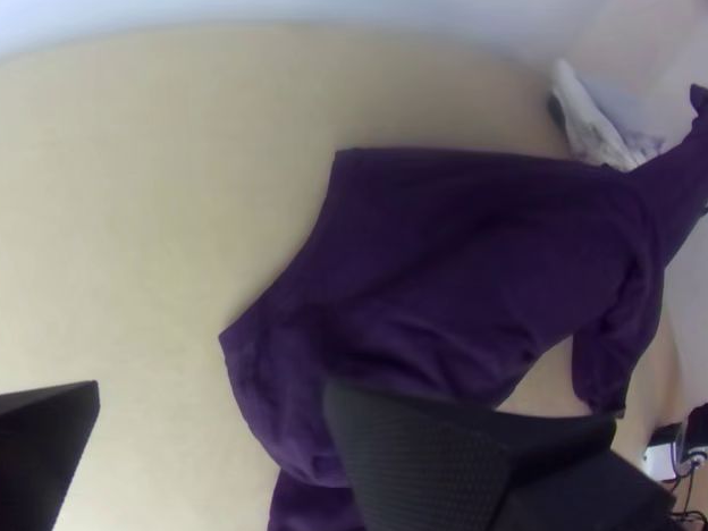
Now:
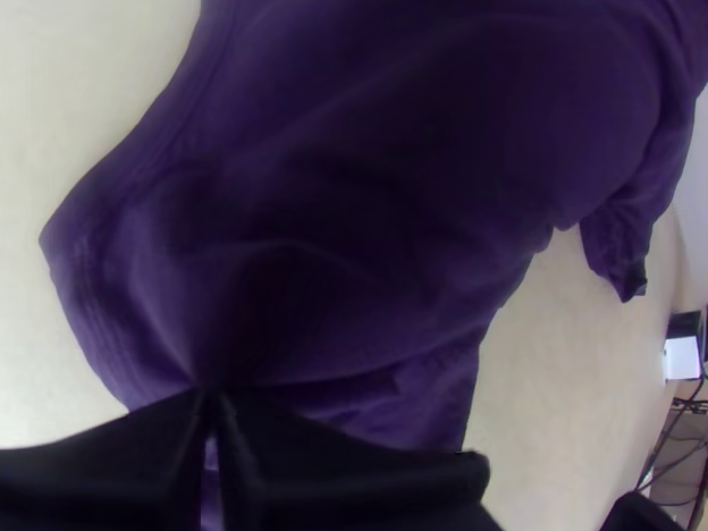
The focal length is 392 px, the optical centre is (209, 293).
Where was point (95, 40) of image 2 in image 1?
[278, 179]
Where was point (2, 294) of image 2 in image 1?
[207, 339]
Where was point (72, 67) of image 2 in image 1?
[263, 195]
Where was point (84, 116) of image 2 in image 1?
[272, 235]
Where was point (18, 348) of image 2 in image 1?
[212, 377]
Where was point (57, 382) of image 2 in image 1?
[235, 403]
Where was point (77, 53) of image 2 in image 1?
[266, 186]
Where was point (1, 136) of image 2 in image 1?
[213, 231]
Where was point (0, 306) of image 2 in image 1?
[204, 347]
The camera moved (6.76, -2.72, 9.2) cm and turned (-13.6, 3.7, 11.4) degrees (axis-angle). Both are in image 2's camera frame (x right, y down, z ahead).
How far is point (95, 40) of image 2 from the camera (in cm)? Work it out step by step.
Match in image 1: (278, 179)
Lens distortion: too large to triangulate
Estimated depth ≈ 16.3 cm
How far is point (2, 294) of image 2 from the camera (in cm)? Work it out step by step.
Match in image 1: (207, 339)
Lens distortion: too large to triangulate
Estimated depth ≈ 14.4 cm
